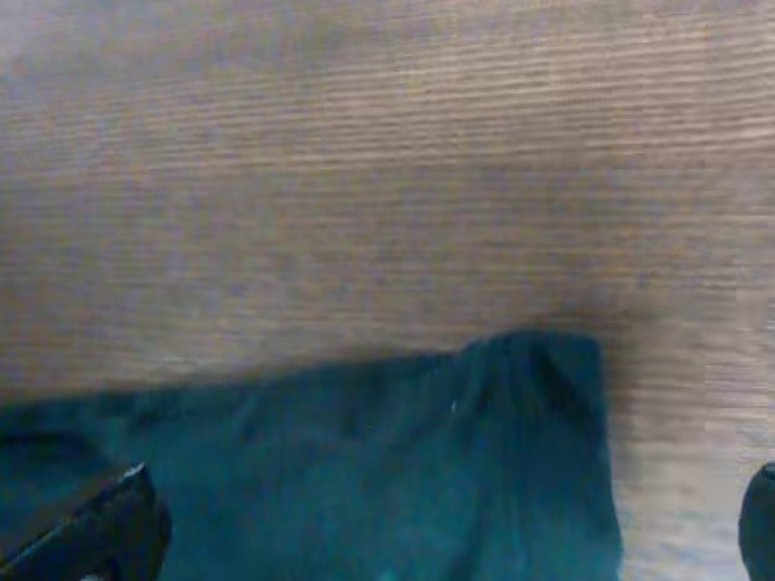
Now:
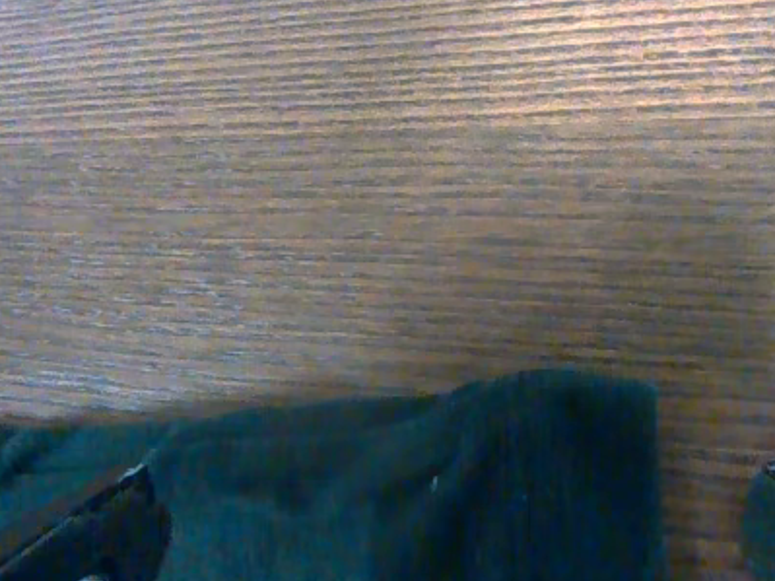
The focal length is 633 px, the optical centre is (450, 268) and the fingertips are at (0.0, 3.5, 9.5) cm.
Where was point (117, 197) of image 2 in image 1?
[204, 219]
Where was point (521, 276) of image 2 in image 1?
[508, 268]
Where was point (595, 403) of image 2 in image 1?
[559, 353]
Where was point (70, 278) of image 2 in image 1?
[171, 281]
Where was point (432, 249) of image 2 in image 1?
[444, 250]
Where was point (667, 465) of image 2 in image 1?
[609, 394]
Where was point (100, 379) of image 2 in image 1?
[199, 353]
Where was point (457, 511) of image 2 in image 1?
[469, 426]
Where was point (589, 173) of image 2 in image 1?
[555, 194]
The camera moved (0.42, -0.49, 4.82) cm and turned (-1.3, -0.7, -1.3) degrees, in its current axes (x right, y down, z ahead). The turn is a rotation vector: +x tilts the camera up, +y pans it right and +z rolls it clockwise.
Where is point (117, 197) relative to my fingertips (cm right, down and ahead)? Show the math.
In image 1: (204, 219)
Lens distortion: small
Without the rotation = (204, 219) rotated by (1.3, 0.7, 1.3) degrees = (214, 199)
Shift in x = 214 - 117 = 97 px
Pixels from centre = 214 - 450 = -236 px
Depth = (focal length * move right - pixels from centre * move ahead) / shift = (633 * 0.42 - (-236) * 4.82) / 97 = (265.86 - (-1137.52)) / 97 = 1403.38 / 97 = 14.5 cm
Right of the camera = (x - centre x) * depth / focal length = (117 - 450) * 14.5 / 633 = -7.6 cm
Down from the camera = (y - centre y) * depth / focal length = (197 - 268) * 14.5 / 633 = -1.6 cm
From the fingertips = (right, down, depth) - fingertips = (-7.6, -1.6, 14.5) - (0.0, 3.5, 9.5) = (-7.6, -5.1, 5.0) cm
Between the fingers? no
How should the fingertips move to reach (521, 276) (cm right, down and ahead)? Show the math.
In image 1: (508, 268)
Lens distortion: small
Without the rotation = (508, 268) rotated by (1.3, 0.7, 1.3) degrees = (516, 255)
Shift in y = 255 - 276 = -21 px
Pixels from centre = 255 - 268 = -13 px
Depth = (focal length * move down - pixels from centre * move ahead) / shift = (633 * (-0.49) - (-13) * 4.82) / (-21) = (-310.17 - (-62.66)) / (-21) = -247.51 / (-21) = 11.8 cm
Right of the camera = (x - centre x) * depth / focal length = (521 - 450) * 11.8 / 633 = 1.3 cm
Down from the camera = (y - centre y) * depth / focal length = (276 - 268) * 11.8 / 633 = 0.1 cm
From the fingertips = (right, down, depth) - fingertips = (1.3, 0.1, 11.8) - (0.0, 3.5, 9.5) = (1.3, -3.4, 2.3) cm
Between the fingers? no
